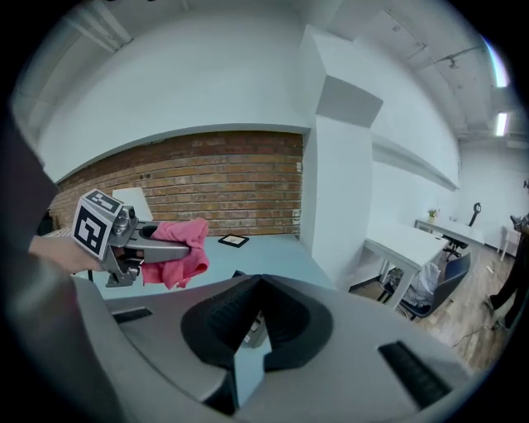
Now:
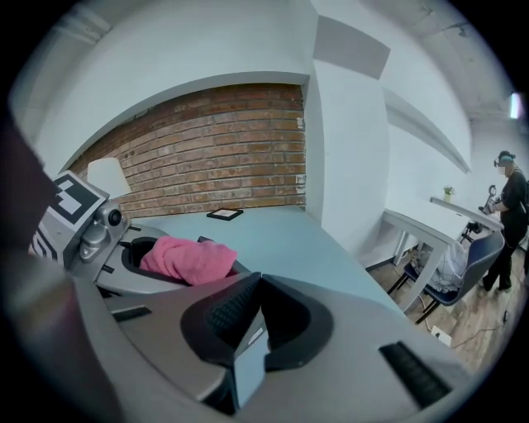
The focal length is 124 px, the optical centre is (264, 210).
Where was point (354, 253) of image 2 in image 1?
[338, 276]
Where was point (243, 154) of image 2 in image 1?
[251, 191]
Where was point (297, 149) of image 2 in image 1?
[295, 188]
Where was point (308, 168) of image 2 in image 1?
[303, 205]
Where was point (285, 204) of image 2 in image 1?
[283, 233]
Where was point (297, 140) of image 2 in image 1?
[295, 181]
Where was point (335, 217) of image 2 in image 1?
[322, 246]
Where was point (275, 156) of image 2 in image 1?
[277, 194]
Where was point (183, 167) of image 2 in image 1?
[197, 197]
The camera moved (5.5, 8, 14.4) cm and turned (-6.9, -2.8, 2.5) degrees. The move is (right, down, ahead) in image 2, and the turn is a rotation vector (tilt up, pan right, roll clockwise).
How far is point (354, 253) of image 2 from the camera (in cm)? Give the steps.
Match in image 1: (338, 276)
Lens distortion: too large to triangulate
Depth by eye ≈ 60.0 cm
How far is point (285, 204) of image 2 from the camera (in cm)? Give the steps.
Match in image 1: (283, 233)
Lens distortion: small
Without the rotation = (283, 233) rotated by (6.9, 2.8, -2.5) degrees = (290, 217)
Disparity in y = 217 − 204 = 13 px
Pixels from centre = 217 − 210 = 7 px
Depth = (focal length × move down − pixels from centre × move ahead) / disparity = (124 × 8 − 7 × 14.4) / 13 = (992 − 100.8) / 13 = 891.2 / 13 = 68.6 cm
